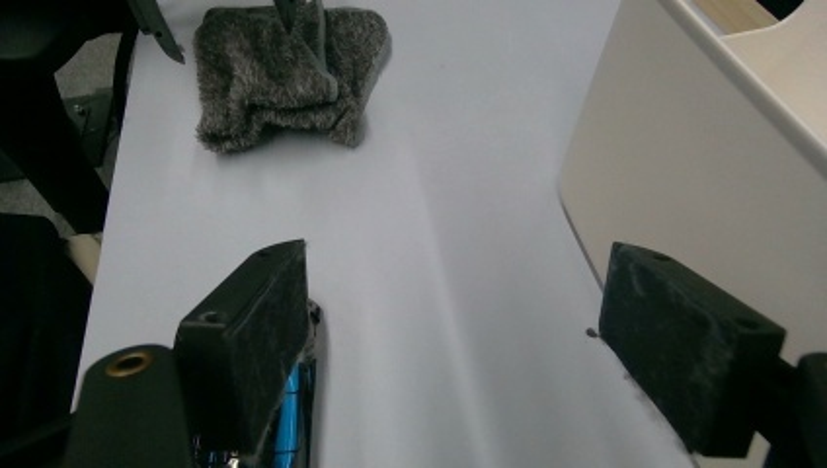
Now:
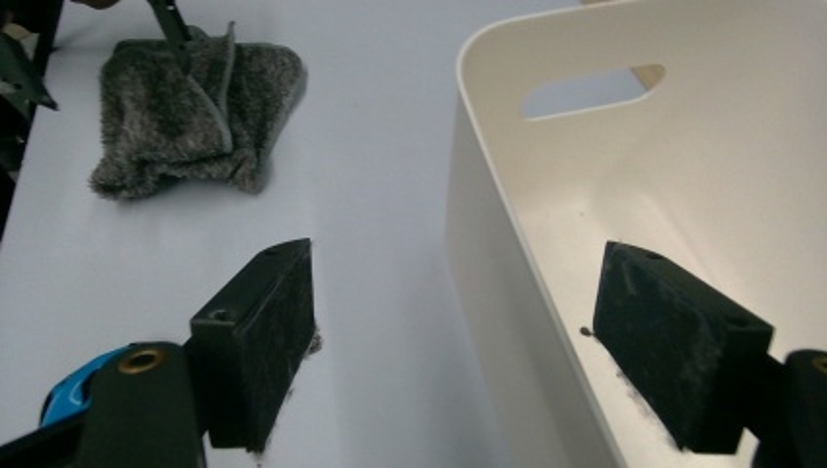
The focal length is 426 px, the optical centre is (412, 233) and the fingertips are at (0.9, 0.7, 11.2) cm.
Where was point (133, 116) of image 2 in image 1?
[244, 63]
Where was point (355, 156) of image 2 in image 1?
[449, 113]
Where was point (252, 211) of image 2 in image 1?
[351, 163]
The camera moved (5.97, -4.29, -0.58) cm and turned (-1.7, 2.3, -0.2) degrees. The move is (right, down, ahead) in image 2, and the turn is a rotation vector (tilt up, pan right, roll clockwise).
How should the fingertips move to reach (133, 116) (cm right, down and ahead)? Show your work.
Match in image 1: (244, 63)
Lens distortion: small
Corrected for the turn = (244, 63) rotated by (1.7, -2.3, 0.2) degrees = (222, 44)
Shift in x = 222 − 133 = 89 px
Pixels from centre = 222 − 412 = -190 px
Depth = (focal length × move right − pixels from centre × move ahead) / shift = (426 × 5.97 − (-190) × (-0.58)) / 89 = (2543.22 − 110.2) / 89 = 2433.02 / 89 = 27.3 cm
Right of the camera ≈ -18.1 cm
Down from the camera ≈ -7.6 cm
From the fingertips = (right, down, depth) − fingertips = (-18.1, -7.6, 27.3) − (0.9, 0.7, 11.2) = (-19.0, -8.3, 16.1) cm
Between the fingers? no
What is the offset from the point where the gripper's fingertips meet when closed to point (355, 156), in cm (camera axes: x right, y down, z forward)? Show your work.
Match in image 1: (449, 113)
Lens distortion: small
Corrected for the turn = (449, 113) rotated by (1.7, -2.3, 0.2) degrees = (433, 100)
Shift in x = 433 − 355 = 78 px
Pixels from centre = 433 − 412 = 21 px
Depth = (focal length × move right − pixels from centre × move ahead) / shift = (426 × 5.97 − 21 × (-0.58)) / 78 = (2543.22 − (-12.18)) / 78 = 2555.4 / 78 = 32.8 cm
Right of the camera = (x − centre x) × depth / focal length = (355 − 412) × 32.8 / 426 = -4.4 cm
Down from the camera = (y − centre y) × depth / focal length = (156 − 233) × 32.8 / 426 = -5.9 cm
From the fingertips = (right, down, depth) − fingertips = (-4.4, -5.9, 32.8) − (0.9, 0.7, 11.2) = (-5.3, -6.6, 21.6) cm
Between the fingers? no
